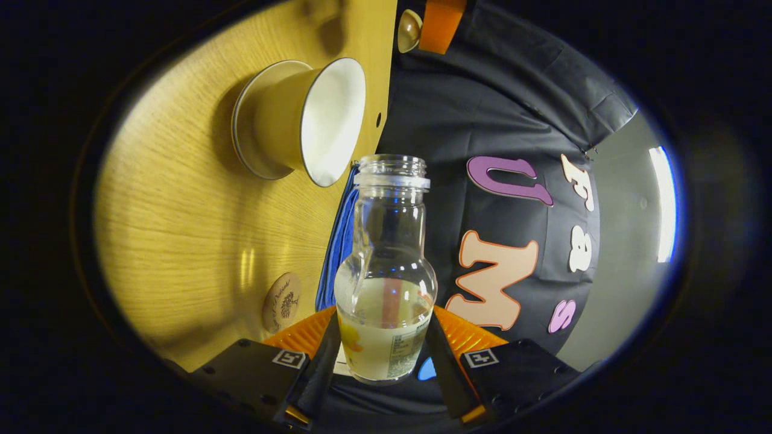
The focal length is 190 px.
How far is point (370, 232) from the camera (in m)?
0.10
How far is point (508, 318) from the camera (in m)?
0.50
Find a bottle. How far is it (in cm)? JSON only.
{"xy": [386, 283], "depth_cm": 9.2}
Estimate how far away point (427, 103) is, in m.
0.70
